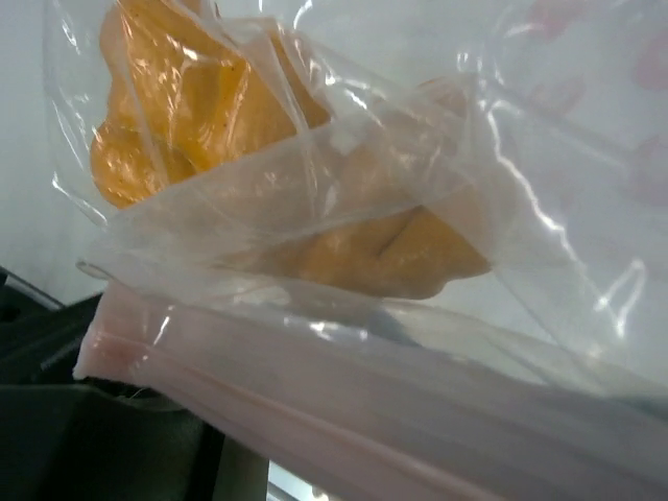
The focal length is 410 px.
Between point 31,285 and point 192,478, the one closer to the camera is point 192,478.
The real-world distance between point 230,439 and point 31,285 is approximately five hundred thirty-seven millimetres.
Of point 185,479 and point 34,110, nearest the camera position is point 185,479.
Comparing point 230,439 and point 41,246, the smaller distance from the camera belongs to point 230,439.
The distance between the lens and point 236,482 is eighty-one millimetres.
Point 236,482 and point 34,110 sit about five hundred sixty-two millimetres from each other.
